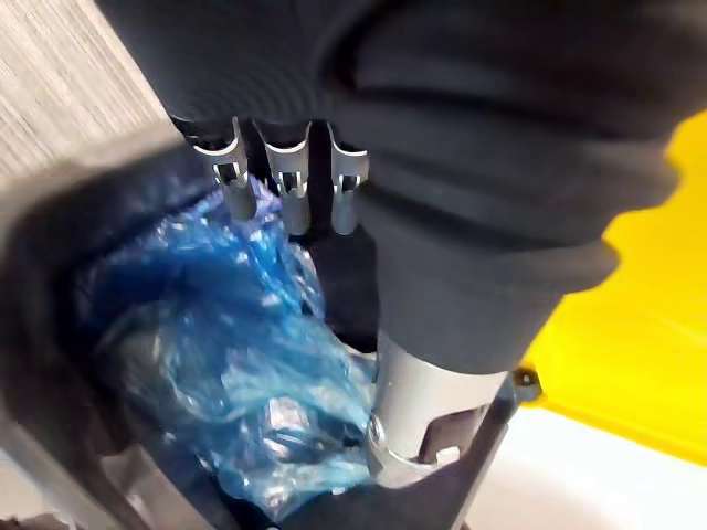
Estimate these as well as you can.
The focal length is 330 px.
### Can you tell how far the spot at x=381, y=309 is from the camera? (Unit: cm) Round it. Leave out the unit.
10

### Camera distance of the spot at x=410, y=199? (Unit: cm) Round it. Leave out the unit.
7

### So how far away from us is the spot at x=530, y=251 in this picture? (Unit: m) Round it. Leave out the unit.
0.07

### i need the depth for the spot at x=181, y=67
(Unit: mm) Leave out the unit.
68

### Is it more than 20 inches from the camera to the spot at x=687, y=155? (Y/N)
N

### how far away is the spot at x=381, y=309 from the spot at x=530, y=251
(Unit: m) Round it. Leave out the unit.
0.04

